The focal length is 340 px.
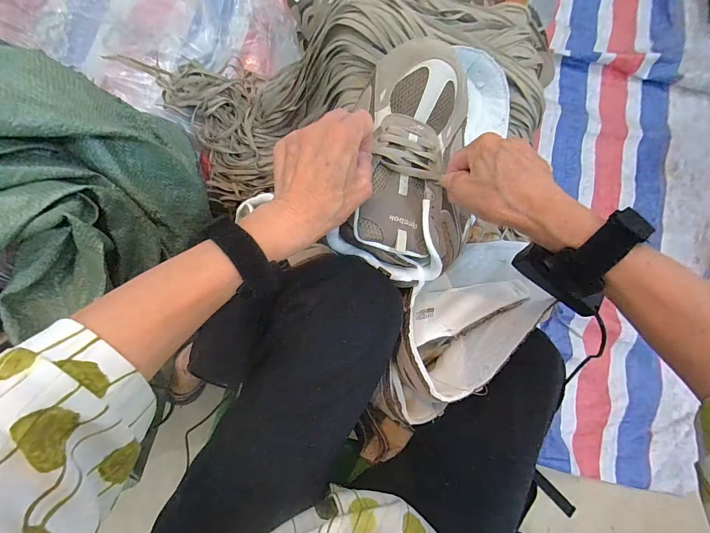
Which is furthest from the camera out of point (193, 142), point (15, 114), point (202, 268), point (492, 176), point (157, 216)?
point (193, 142)

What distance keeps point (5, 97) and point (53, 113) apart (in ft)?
0.114

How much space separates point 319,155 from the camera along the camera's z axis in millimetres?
261

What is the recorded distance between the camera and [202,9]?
692mm

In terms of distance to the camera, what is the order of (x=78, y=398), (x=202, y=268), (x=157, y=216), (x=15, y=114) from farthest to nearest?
(x=157, y=216), (x=15, y=114), (x=202, y=268), (x=78, y=398)

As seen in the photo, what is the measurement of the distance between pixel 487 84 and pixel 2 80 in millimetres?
500

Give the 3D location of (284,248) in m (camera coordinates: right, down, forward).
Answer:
(-0.050, -0.013, 0.245)

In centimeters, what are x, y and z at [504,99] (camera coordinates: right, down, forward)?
(17.0, -19.0, 39.4)

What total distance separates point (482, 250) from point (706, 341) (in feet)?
0.835

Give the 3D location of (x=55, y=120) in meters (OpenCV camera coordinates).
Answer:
(-0.300, -0.146, 0.345)

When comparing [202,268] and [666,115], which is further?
[666,115]

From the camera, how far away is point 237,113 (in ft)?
2.137

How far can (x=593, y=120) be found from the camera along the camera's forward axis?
821 mm

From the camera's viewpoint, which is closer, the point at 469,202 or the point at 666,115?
the point at 469,202

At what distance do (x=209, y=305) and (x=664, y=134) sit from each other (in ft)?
3.535

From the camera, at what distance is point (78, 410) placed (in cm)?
17.5

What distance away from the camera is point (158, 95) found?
2.164ft

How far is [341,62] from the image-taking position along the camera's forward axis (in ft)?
1.364

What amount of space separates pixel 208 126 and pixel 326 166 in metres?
0.494

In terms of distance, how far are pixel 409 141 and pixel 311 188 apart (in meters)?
0.137

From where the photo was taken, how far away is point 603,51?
820mm

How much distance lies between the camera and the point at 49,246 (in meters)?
0.392
